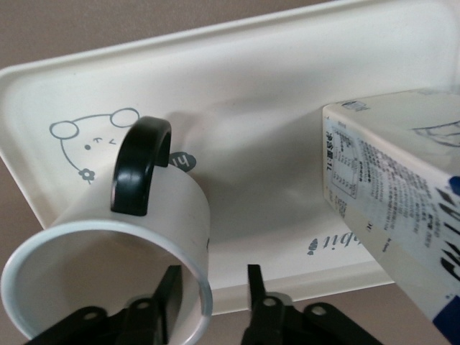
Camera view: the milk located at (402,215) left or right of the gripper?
Right.
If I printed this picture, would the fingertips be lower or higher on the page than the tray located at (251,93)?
Lower.
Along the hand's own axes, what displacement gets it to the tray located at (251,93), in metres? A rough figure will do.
Right 0.02 metres / up 0.11 metres / forward 0.02 metres.
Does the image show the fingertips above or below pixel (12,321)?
Above.
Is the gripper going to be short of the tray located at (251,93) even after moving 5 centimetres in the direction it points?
No.
